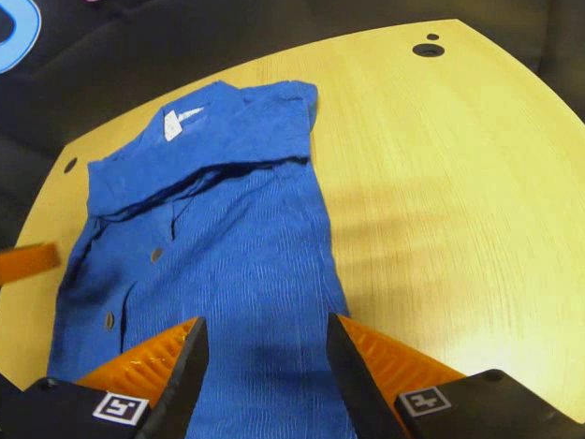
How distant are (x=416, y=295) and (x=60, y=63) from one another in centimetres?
81.3

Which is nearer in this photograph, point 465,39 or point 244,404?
point 244,404

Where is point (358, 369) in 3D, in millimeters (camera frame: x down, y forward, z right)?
(63, 98, 26)

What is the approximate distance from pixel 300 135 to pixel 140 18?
45.0cm

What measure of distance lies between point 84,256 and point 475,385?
44.7cm

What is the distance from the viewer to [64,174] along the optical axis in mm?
615

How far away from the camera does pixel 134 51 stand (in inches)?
18.60

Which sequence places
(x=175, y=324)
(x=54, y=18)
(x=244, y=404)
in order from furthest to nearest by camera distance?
(x=54, y=18) → (x=175, y=324) → (x=244, y=404)

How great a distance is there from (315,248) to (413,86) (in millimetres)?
290

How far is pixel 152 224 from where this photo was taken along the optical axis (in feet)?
1.135

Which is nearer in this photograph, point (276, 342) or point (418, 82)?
point (276, 342)

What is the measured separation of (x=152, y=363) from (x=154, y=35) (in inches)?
24.89

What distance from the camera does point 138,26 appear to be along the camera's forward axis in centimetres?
41.4

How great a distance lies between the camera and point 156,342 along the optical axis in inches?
4.49

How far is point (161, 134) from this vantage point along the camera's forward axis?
1.606 feet

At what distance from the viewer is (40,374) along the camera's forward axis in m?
0.271

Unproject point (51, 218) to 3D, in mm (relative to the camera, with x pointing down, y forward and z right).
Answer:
(5, 533, -554)

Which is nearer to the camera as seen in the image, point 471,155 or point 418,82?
point 471,155

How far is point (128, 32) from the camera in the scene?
0.422 meters

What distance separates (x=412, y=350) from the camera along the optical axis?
108 mm

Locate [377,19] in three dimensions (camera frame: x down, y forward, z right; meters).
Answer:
(-0.439, 0.449, 0.184)

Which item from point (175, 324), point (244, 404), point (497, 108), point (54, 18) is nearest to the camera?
point (244, 404)

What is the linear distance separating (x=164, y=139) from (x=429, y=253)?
0.460m
